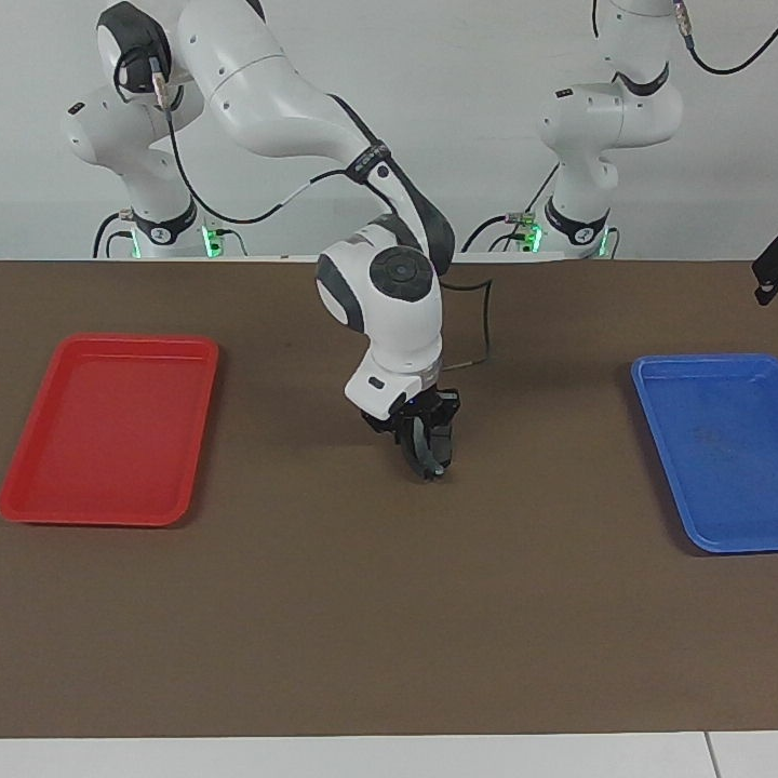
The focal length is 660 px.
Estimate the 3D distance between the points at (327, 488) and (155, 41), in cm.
61.4
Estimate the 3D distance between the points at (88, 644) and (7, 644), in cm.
10.1
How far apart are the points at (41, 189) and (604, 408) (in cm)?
159.7
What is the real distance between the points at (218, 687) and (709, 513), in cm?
71.2
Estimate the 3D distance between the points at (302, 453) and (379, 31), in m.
1.050
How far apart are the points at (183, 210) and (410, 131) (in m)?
0.728
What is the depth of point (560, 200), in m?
1.287
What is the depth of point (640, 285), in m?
1.217
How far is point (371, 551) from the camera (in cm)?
91.6
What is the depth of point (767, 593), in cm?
89.2
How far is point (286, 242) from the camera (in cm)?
201.8
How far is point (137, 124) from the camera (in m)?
1.088
